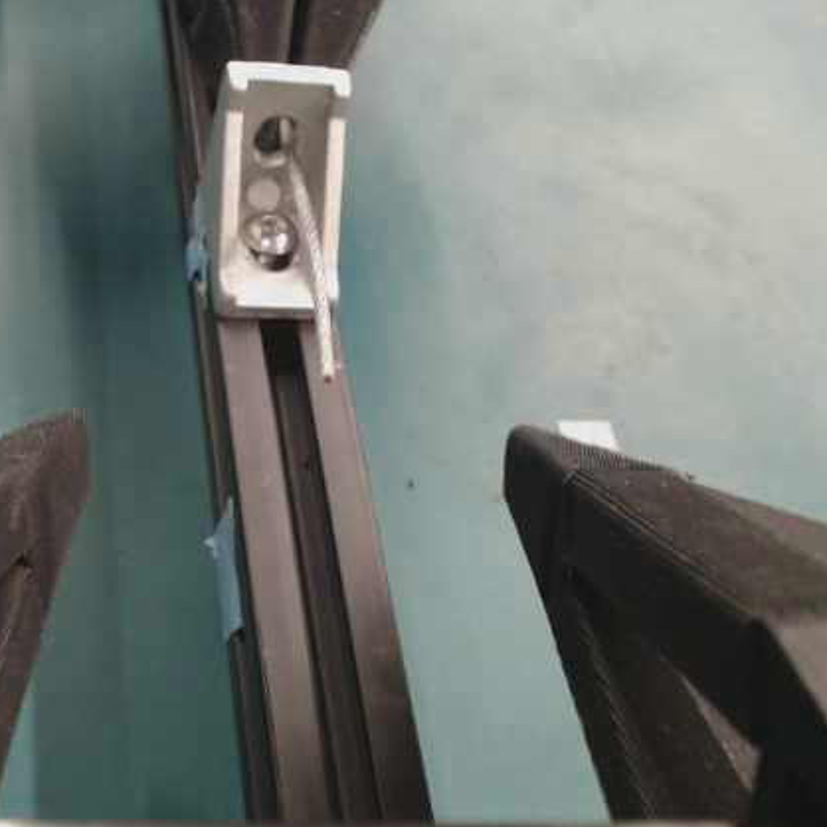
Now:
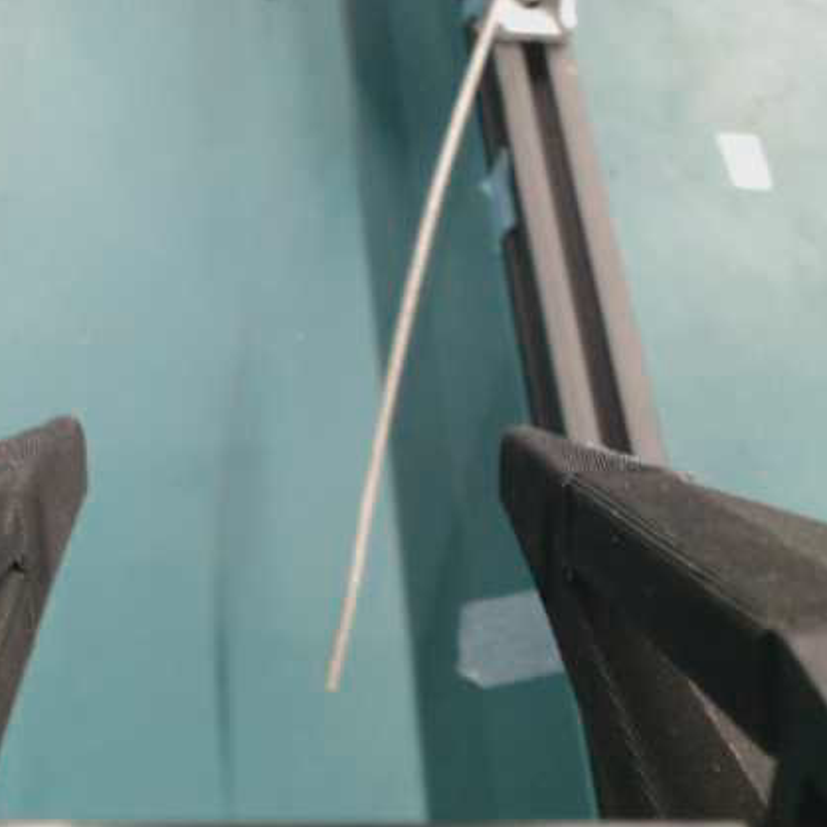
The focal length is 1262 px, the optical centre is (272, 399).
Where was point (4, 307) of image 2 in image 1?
out of view
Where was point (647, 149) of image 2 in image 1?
[462, 446]
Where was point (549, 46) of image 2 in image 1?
[301, 326]
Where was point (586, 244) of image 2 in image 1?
[357, 672]
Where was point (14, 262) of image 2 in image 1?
out of view
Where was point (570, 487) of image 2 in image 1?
on the gripper
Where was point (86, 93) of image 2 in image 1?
out of view
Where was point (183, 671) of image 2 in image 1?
out of view
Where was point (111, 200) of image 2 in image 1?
out of view
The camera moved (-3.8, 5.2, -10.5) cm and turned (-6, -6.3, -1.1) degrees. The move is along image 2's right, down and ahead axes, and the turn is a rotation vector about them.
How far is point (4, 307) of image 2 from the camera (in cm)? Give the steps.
Same point in image 1: out of view, so can't triangulate
Estimated depth ≈ 28.6 cm
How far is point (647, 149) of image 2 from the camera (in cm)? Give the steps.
Same point in image 1: (462, 446)
Lens distortion: small
With the camera's turn undone = (462, 446) rotated by (6, 6.3, 1.1) degrees = (608, 318)
Parallax in y = 318 − 149 = 169 px
Pixels from centre = 318 − 399 = -81 px
Depth = (focal length × move down − pixels from centre × move ahead) ÷ parallax = (1262 × 5.2 − (-81) × (-10.5)) ÷ 169 = (6562.4 − 850.5) ÷ 169 = 5711.9 ÷ 169 = 33.8 cm
